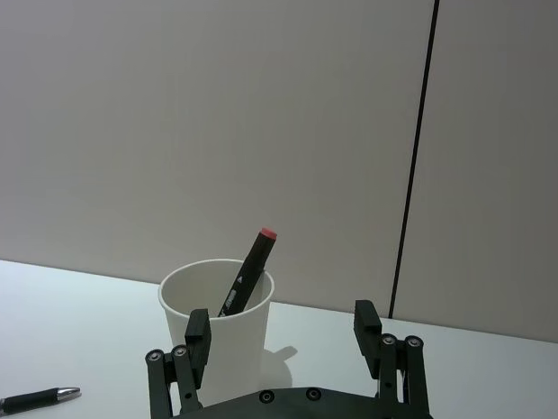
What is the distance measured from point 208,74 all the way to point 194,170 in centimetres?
10.9

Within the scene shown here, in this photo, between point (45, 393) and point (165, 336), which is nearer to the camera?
point (45, 393)

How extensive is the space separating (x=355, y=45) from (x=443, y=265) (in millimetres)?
251

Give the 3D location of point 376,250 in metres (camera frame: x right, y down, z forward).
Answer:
(0.111, 0.046, 0.405)

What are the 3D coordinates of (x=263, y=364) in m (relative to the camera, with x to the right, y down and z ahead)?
(-0.016, 0.159, 0.363)

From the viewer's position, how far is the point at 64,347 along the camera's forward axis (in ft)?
1.223

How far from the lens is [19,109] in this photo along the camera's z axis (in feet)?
1.409

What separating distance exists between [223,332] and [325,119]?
0.229 metres

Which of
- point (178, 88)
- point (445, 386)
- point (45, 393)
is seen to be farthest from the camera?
point (178, 88)

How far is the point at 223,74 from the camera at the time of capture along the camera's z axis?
0.367 meters

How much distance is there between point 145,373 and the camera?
345mm

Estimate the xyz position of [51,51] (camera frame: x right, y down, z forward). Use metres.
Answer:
(-0.257, -0.179, 0.394)

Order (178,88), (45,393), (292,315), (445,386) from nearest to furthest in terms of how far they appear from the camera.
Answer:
(45,393), (445,386), (178,88), (292,315)

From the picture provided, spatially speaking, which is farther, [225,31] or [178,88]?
[178,88]

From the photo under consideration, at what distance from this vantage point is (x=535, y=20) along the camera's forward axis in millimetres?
294

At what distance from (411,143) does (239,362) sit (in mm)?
258

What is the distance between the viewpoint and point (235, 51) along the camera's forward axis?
35.6 centimetres

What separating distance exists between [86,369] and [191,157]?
246 millimetres

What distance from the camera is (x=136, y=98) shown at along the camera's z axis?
1.298 feet

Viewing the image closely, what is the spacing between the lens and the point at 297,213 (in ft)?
1.339

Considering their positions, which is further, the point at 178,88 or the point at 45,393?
the point at 178,88

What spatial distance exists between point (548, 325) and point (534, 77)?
269mm

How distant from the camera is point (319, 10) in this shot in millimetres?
327
